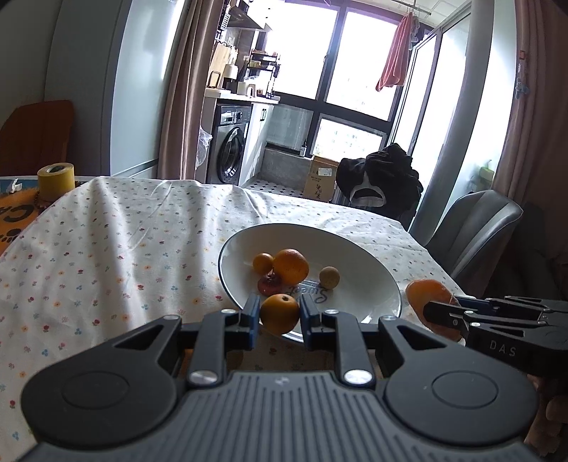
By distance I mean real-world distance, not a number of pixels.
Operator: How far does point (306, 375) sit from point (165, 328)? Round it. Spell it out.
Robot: Five centimetres
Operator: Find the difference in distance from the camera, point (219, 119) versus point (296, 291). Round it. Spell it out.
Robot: One hundred twenty-four centimetres
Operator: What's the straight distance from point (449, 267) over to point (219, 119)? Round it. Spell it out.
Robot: One hundred fifty-five centimetres
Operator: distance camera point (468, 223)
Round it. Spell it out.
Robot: One hundred centimetres
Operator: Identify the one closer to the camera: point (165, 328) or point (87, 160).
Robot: Point (165, 328)
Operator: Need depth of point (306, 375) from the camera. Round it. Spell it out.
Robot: Six centimetres
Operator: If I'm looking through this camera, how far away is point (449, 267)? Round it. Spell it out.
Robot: One hundred four centimetres
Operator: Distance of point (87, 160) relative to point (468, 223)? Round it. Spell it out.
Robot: One hundred sixty-five centimetres
